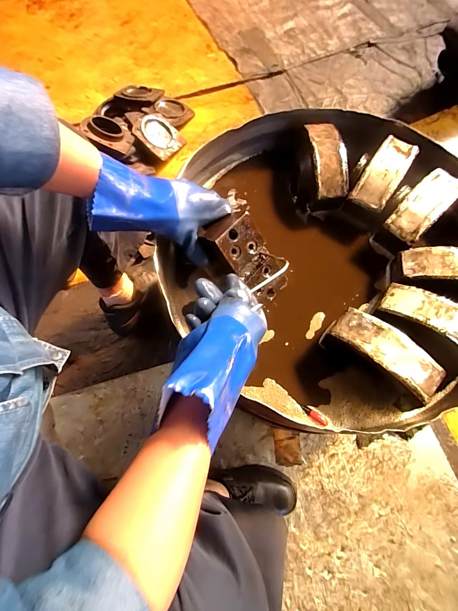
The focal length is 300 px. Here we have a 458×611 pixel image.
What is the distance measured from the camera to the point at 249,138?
0.570 meters

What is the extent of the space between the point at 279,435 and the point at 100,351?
0.500 meters

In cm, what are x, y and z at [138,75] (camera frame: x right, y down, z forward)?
(-33.9, -85.9, 115.0)

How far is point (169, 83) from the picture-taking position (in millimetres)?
1114

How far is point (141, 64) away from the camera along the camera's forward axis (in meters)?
1.171

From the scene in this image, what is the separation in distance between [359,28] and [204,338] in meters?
1.621

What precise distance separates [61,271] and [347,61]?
1.339 meters

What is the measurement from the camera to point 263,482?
602 mm

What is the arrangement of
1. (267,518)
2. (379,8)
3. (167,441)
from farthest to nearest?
(379,8) > (267,518) > (167,441)

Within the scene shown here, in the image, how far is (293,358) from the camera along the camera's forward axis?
1.539 ft

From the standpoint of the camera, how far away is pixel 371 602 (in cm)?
58.2

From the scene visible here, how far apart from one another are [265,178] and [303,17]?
1.199m

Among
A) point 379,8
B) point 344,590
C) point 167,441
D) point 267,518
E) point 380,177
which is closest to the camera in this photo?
point 167,441

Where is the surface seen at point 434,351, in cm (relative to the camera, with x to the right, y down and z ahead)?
(29.9, 6.7, 42.4)

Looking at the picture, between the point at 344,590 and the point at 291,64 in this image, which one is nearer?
the point at 344,590

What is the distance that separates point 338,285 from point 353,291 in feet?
0.090

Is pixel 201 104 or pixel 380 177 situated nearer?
pixel 380 177

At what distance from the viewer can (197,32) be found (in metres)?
1.225

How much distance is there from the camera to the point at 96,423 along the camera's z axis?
2.262 feet

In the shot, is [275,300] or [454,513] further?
[454,513]

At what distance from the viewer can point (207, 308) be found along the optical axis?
34.8 centimetres

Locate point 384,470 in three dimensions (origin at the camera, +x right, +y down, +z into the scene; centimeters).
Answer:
(35.4, 37.7, 65.5)

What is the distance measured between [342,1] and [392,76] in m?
0.509
